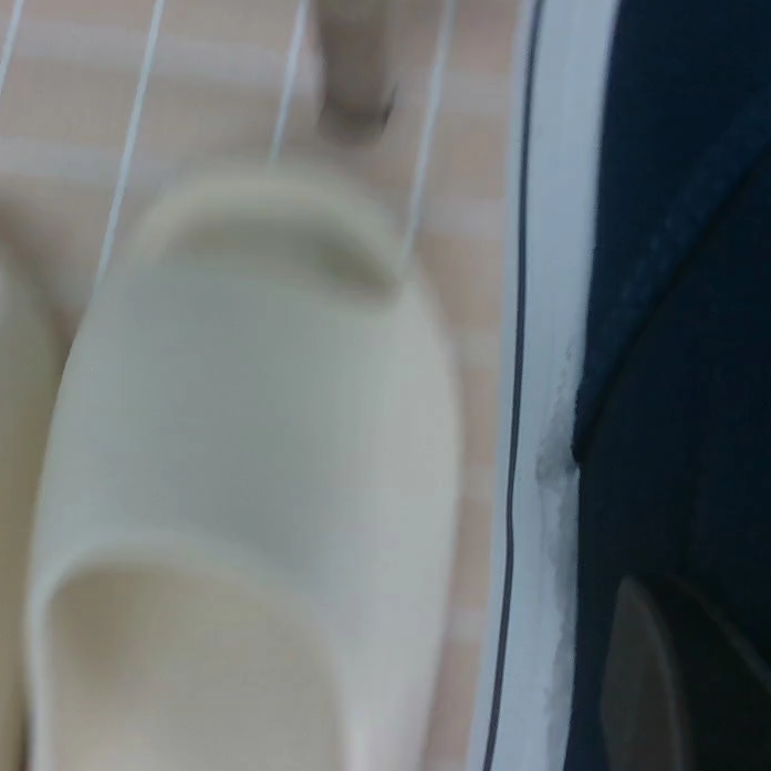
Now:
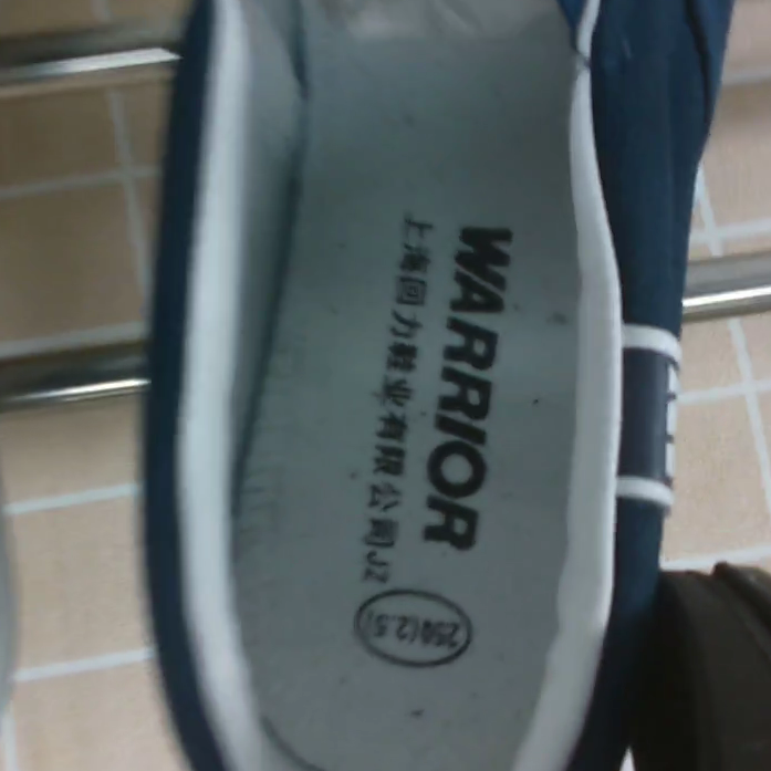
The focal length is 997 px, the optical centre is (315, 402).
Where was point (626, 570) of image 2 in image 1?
moved
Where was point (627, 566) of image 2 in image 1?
moved
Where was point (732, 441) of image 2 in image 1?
out of view
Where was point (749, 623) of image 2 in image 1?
on the gripper
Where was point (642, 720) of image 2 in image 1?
on the gripper
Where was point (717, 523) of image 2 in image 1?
out of view
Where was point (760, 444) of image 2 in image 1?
out of view
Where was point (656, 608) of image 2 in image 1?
on the gripper
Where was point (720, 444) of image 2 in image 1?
out of view
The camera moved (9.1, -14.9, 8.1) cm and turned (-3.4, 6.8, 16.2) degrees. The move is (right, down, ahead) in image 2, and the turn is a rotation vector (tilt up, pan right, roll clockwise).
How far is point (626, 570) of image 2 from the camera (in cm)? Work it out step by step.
Same point in image 1: it moved, so can't triangulate
Depth by eye ≈ 10.1 cm
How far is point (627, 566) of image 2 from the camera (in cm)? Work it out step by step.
Same point in image 1: it moved, so can't triangulate
Depth by eye ≈ 10.2 cm
